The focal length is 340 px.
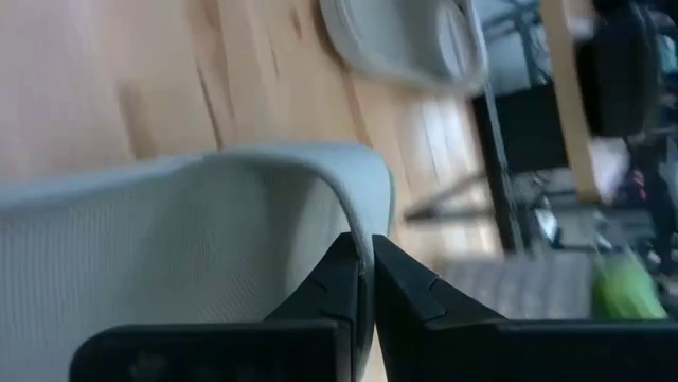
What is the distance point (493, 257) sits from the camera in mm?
323

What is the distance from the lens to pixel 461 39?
0.337m

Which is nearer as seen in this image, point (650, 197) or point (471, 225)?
point (471, 225)

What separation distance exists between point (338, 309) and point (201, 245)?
4.77 inches

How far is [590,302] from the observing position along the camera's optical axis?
0.817ft

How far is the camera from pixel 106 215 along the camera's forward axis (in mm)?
153

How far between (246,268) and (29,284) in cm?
8.2

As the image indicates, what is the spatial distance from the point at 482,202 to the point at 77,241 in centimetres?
41.1

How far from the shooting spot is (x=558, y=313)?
24.9 centimetres

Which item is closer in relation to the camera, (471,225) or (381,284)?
(381,284)

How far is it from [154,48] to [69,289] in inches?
4.81

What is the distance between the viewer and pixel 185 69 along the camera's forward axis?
7.46 inches

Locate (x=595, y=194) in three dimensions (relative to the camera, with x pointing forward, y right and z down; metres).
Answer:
(0.218, 0.164, 0.002)

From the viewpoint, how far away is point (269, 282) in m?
0.156

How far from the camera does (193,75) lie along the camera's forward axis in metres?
0.192

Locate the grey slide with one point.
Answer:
(370, 212)

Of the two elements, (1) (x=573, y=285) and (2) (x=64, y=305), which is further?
(1) (x=573, y=285)

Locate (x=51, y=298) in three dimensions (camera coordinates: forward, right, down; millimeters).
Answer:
(137, -116, 43)
